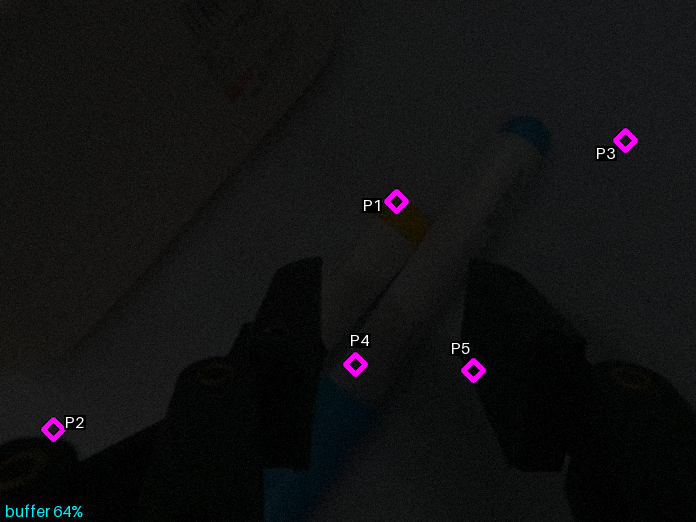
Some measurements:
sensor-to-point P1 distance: 143 mm
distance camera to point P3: 135 mm
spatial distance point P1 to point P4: 51 mm
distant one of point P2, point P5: point P2
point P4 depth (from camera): 120 mm
